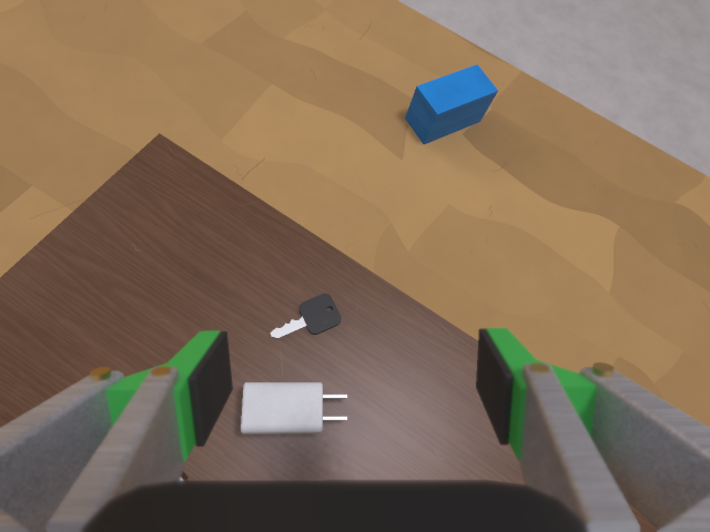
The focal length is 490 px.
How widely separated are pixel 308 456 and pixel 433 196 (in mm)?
210

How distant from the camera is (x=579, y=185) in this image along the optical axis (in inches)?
15.98

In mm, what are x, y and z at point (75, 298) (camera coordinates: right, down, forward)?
(-177, 21, 307)

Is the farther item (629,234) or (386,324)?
(629,234)

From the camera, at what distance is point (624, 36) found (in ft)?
4.808

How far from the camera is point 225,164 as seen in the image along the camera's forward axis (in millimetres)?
363

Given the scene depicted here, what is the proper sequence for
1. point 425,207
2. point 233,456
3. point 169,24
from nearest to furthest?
point 233,456 < point 425,207 < point 169,24

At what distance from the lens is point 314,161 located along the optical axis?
37.6 centimetres

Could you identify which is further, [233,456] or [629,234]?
[629,234]

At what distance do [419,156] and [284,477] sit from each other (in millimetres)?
256

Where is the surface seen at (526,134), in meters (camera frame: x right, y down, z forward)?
(0.148, -0.114, 0.419)

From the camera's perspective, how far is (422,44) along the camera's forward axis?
0.443 m

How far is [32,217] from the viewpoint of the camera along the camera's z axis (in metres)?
0.324

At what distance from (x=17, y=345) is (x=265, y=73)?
0.268 metres

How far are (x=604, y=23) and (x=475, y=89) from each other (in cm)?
141.1

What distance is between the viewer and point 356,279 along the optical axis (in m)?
0.341

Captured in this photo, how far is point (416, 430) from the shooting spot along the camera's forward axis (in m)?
0.307
